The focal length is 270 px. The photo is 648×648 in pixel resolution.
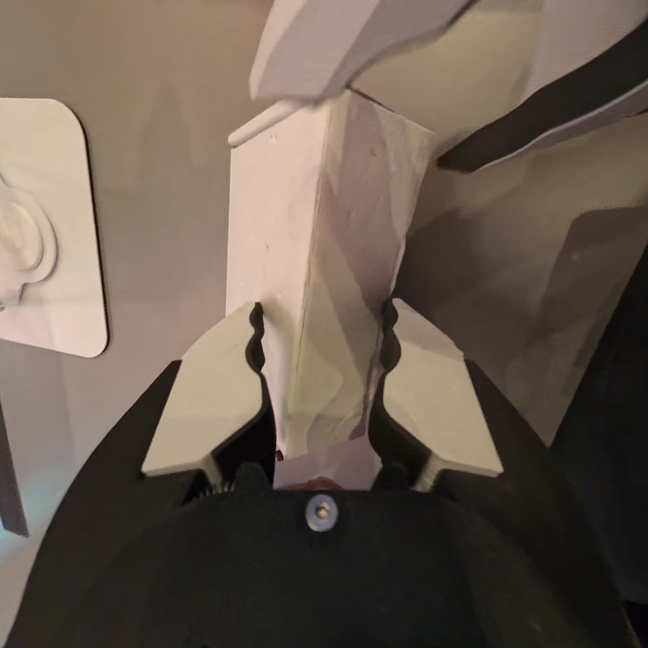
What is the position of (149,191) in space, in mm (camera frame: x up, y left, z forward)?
(111, 146, 228)

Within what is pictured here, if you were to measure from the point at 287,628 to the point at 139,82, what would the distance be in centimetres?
31.3

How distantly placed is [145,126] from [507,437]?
0.300m

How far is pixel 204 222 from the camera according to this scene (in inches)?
8.83

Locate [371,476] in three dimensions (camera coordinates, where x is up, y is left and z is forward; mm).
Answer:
(-141, -44, 250)

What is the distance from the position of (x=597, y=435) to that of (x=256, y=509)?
261 mm

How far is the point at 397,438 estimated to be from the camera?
67 millimetres

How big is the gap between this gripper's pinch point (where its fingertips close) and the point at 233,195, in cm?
8.3

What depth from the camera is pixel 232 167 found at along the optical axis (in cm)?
15.3

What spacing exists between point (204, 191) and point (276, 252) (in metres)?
0.144

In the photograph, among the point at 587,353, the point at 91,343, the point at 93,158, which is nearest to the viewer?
the point at 587,353

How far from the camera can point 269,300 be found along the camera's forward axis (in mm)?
128

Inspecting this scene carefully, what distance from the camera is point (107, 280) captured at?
0.259 meters

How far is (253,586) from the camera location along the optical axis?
4.1 cm

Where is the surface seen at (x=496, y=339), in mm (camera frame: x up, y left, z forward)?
(-11, -126, 198)

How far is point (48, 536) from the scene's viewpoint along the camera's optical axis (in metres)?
0.049

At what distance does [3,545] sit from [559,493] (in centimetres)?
72.8

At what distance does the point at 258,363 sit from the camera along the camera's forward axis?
0.103 metres

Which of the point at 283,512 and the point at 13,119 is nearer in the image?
the point at 283,512

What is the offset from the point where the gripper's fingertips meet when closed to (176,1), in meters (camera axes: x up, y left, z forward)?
(0.212, 0.102, 0.045)

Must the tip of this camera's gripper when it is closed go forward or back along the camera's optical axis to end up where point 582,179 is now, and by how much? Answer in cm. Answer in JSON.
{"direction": "forward", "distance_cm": 2.2}

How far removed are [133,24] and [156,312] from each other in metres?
0.216

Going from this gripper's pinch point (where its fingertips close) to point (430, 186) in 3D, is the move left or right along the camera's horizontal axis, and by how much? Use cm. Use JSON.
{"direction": "right", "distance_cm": 7.2}

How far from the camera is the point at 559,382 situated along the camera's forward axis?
0.196 m

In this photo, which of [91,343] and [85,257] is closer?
[85,257]

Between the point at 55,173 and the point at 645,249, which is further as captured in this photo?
the point at 55,173

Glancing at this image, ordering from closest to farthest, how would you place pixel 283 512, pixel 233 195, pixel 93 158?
pixel 283 512 < pixel 233 195 < pixel 93 158
